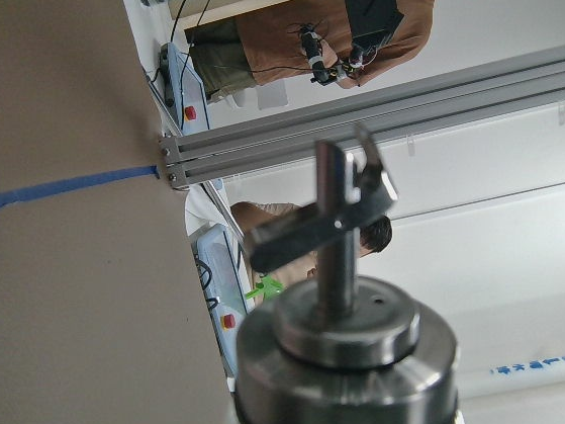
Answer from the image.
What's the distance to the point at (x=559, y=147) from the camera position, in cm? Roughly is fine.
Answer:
It's roughly 239 centimeters from the lens.
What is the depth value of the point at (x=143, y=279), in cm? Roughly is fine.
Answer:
Looks like 48 centimeters.
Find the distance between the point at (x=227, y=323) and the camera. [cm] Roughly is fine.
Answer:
About 92 centimeters.
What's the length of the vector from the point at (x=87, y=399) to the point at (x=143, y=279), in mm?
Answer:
Approximately 147 millimeters.
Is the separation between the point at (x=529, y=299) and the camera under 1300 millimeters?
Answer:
No
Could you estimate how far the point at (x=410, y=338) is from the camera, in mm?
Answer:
Roughly 149 millimeters from the viewpoint.
